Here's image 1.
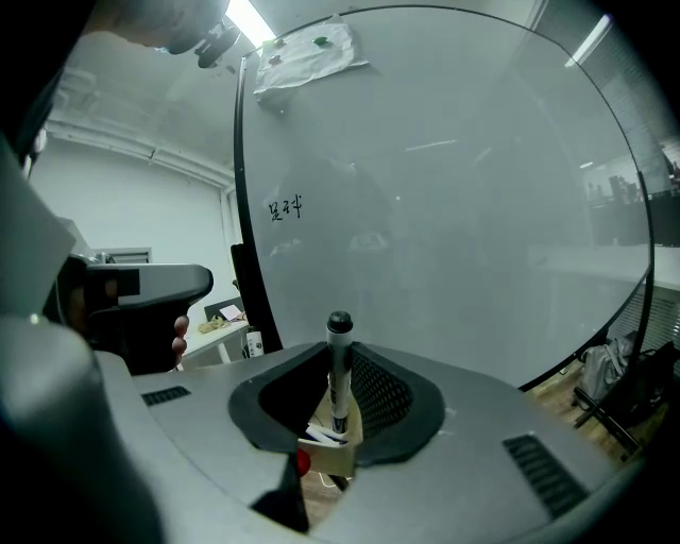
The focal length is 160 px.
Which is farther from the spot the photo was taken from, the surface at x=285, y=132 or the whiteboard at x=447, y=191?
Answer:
The surface at x=285, y=132.
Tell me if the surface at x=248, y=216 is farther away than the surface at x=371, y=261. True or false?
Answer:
True.
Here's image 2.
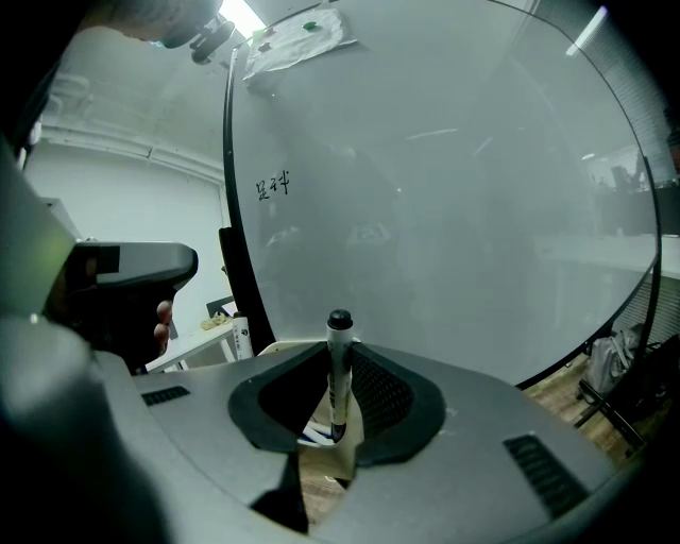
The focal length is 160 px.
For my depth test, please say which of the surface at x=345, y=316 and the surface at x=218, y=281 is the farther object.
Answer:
The surface at x=218, y=281.
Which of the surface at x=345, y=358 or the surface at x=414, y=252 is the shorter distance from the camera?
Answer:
The surface at x=345, y=358.
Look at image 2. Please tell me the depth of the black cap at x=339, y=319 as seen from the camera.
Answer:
~9.2 cm.
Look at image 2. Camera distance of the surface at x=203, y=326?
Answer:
~135.9 cm.
